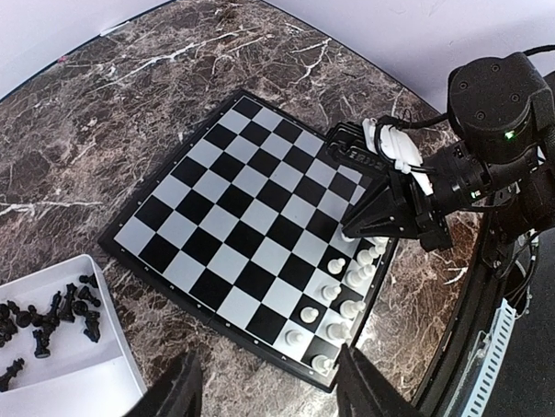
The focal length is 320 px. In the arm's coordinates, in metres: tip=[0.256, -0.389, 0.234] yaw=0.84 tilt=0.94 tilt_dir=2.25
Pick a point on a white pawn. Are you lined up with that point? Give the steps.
White pawn: at (310, 313)
Spot straight below the gripper: (221, 360)
Gap right in the image: about 0.085 m
Gap up in the image: about 0.046 m
Image right, in the arm's axes = (cos(yaw), sin(yaw)) = (cos(0.84), sin(0.84)) = (0.667, 0.745)
Image up, in the arm's axes = (-sin(yaw), cos(yaw)) = (-0.745, 0.667)
Move = gap right * image right + gap up * image up = 0.085 * (0.667, 0.745) + 0.046 * (-0.745, 0.667) = (0.022, 0.094) m
Goal = tip + move = (0.256, -0.389) + (0.022, 0.094) = (0.278, -0.295) m
Length of the move = sqrt(0.022^2 + 0.094^2) = 0.097 m
Lined up (within 0.02 m)? 0.097 >= 0.02, so no
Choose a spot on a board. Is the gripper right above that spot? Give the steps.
Board: at (232, 230)
Spot straight below the gripper: (221, 360)
Gap right in the image: about 0.005 m
Gap up in the image: about 0.132 m
Image right, in the arm's axes = (cos(yaw), sin(yaw)) = (cos(0.84), sin(0.84)) = (0.667, 0.745)
Image up, in the arm's axes = (-sin(yaw), cos(yaw)) = (-0.745, 0.667)
Move = gap right * image right + gap up * image up = 0.005 * (0.667, 0.745) + 0.132 * (-0.745, 0.667) = (-0.095, 0.092) m
Goal = tip + move = (0.256, -0.389) + (-0.095, 0.092) = (0.161, -0.297) m
Length of the move = sqrt((-0.095)^2 + 0.092^2) = 0.132 m
Lined up (within 0.02 m)? 0.132 >= 0.02, so no
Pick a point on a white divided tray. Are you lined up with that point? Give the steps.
White divided tray: at (87, 379)
Spot straight below the gripper: (221, 360)
Gap right in the image: about -0.133 m
Gap up in the image: about -0.035 m
Image right, in the arm's axes = (cos(yaw), sin(yaw)) = (cos(0.84), sin(0.84)) = (0.667, 0.745)
Image up, in the arm's axes = (-sin(yaw), cos(yaw)) = (-0.745, 0.667)
Move = gap right * image right + gap up * image up = -0.133 * (0.667, 0.745) + (-0.035) * (-0.745, 0.667) = (-0.063, -0.122) m
Goal = tip + move = (0.256, -0.389) + (-0.063, -0.122) = (0.193, -0.511) m
Length of the move = sqrt((-0.063)^2 + (-0.122)^2) = 0.137 m
Lined up (within 0.02 m)? 0.137 >= 0.02, so no
